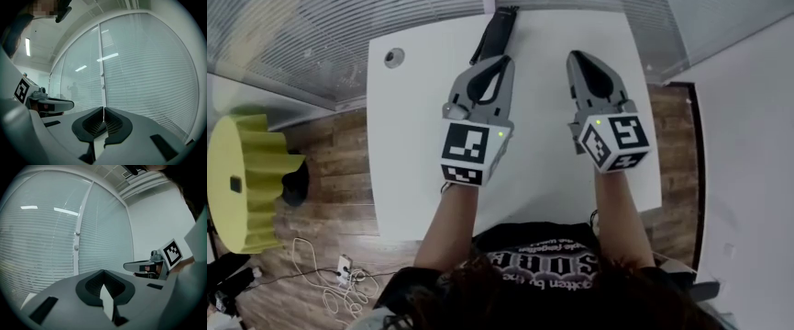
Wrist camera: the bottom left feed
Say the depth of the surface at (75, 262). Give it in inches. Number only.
11.4
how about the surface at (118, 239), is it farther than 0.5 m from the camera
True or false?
true
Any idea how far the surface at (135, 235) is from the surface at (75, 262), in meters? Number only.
1.308
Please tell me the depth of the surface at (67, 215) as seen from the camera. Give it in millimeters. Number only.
277
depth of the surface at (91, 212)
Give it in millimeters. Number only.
415
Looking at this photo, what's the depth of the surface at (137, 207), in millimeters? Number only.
1087
